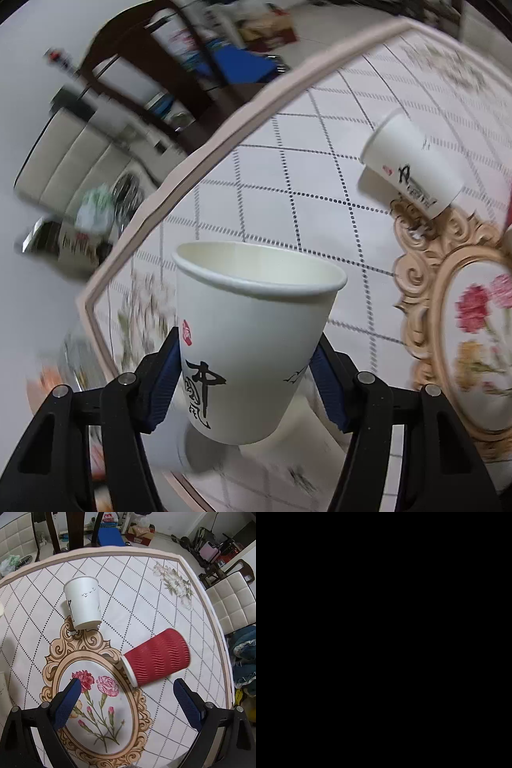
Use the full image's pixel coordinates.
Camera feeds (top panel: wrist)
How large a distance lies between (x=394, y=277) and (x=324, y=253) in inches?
3.17

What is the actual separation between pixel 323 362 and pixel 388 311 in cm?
16.6

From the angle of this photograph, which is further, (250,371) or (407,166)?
(407,166)

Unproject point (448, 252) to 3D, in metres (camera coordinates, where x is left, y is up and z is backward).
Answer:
(-0.208, 0.007, -0.201)

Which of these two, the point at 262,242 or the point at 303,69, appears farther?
the point at 303,69

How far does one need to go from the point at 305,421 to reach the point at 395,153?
10.10 inches

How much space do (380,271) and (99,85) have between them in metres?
0.892

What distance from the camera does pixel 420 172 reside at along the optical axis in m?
0.176

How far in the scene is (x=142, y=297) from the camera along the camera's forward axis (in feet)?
1.052

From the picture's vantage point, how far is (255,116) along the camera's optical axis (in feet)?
1.042

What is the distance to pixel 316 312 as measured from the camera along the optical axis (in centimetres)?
7.9

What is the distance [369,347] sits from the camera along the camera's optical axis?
213mm

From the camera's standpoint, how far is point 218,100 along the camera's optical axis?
847 millimetres

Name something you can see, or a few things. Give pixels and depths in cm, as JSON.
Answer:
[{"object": "white paper cup", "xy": [252, 338], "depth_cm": 7.4}]

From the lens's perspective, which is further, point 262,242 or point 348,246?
point 262,242

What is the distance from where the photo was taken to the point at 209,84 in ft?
3.983

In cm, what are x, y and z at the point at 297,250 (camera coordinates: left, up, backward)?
(-4.5, 0.6, -25.9)

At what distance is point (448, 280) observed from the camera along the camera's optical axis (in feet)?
0.644
